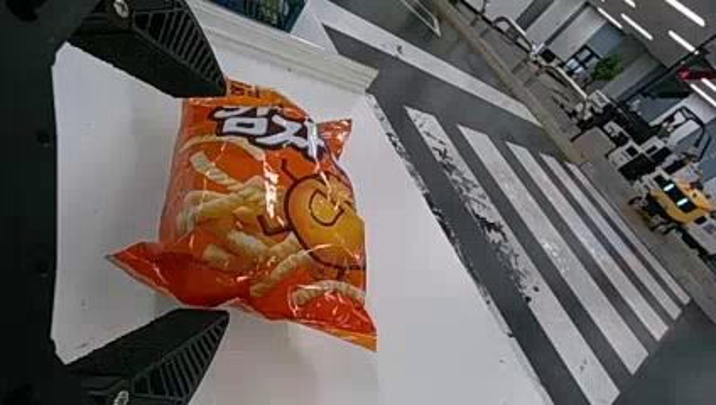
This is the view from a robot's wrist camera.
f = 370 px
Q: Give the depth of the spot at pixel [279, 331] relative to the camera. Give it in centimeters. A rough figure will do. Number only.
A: 27
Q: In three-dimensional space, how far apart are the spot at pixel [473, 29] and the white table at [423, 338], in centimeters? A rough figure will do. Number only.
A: 797
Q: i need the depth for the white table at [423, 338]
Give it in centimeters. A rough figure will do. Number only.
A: 35
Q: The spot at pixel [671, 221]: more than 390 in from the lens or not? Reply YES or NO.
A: NO
